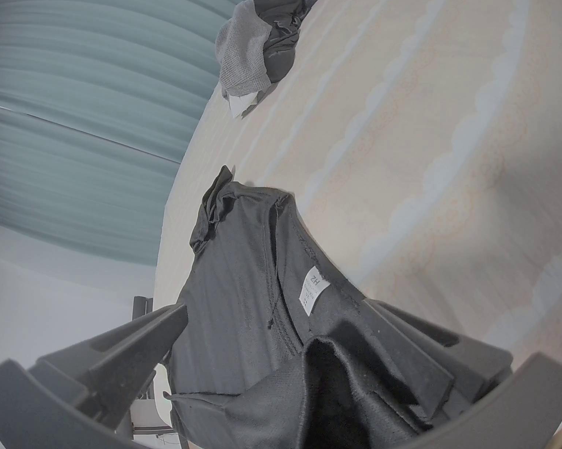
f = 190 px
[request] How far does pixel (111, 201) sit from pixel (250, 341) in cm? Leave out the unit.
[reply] 212.2
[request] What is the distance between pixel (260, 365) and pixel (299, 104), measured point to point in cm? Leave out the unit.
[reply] 28.3
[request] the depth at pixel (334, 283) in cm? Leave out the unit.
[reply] 12.5
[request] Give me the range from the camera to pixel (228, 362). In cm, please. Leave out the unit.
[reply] 20.1
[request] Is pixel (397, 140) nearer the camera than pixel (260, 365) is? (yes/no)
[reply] Yes
